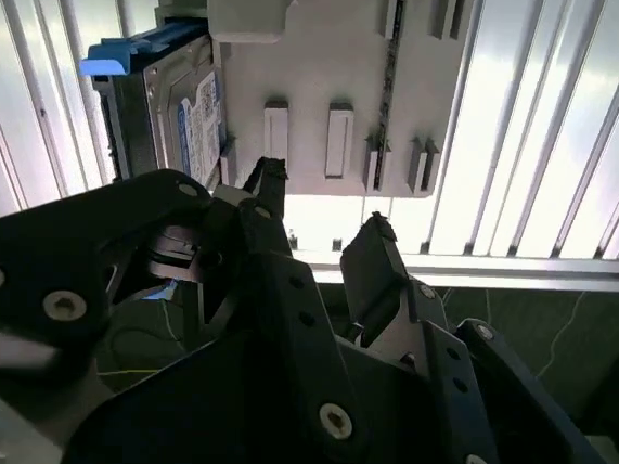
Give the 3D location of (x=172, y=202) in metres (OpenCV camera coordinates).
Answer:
(-0.031, -0.007, 0.098)

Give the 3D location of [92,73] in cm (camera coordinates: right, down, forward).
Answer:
(-8.1, -5.9, 15.6)

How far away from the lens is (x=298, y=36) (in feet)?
0.959

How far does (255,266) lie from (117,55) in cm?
11.2

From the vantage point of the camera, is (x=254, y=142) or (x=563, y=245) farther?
(x=563, y=245)

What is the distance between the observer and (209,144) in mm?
274

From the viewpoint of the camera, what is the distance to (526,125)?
33.5 cm

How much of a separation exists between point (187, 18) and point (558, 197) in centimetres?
32.0

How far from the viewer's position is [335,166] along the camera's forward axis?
1.099 feet

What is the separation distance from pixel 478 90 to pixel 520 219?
12.5cm

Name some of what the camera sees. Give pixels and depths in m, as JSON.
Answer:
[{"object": "ribbed silver metal counter", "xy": [556, 107], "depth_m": 0.328}, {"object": "fixture", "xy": [330, 52], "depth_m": 0.298}]

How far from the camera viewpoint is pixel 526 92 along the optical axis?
322 mm

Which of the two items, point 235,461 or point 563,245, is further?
point 563,245

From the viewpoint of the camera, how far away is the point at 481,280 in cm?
41.1

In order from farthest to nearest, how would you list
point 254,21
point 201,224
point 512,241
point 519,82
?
point 512,241
point 519,82
point 254,21
point 201,224

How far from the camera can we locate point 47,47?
30.2 centimetres

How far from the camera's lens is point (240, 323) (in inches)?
3.59

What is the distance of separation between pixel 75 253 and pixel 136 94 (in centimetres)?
11.7
